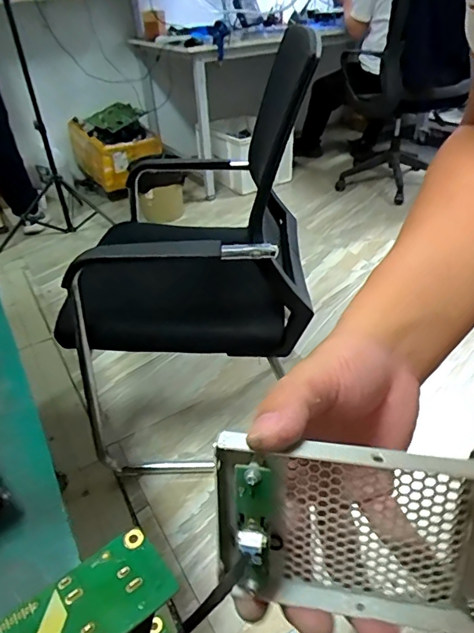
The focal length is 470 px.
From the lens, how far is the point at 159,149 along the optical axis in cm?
255.1

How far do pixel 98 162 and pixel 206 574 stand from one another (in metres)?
2.105

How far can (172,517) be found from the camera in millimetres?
1052

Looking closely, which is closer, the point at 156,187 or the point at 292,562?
the point at 292,562

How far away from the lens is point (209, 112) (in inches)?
91.85

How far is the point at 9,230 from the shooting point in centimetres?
213.3

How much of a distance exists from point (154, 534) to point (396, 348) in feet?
3.071

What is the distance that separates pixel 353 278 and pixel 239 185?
1019 mm

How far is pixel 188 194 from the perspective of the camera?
2469 millimetres

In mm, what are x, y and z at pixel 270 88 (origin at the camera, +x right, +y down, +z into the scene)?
(74, -506, 1038)

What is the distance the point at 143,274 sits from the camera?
852mm

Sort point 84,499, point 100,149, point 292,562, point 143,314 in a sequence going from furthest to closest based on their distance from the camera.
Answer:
point 100,149
point 84,499
point 143,314
point 292,562

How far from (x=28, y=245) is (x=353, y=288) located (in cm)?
142.1

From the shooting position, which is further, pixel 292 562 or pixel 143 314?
pixel 143 314

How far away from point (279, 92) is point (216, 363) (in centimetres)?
75.7

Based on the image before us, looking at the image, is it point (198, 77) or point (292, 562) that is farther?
point (198, 77)

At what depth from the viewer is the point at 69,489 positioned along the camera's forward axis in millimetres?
1080

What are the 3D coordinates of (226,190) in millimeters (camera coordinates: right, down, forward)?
(-62, -719, 2654)

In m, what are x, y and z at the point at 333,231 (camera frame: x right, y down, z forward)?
(0.456, -0.397, 2.190)

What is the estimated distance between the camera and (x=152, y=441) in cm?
121.3

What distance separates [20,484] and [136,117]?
7.879ft

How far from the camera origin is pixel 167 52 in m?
2.164

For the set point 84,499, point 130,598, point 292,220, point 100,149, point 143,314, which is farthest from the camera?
point 100,149
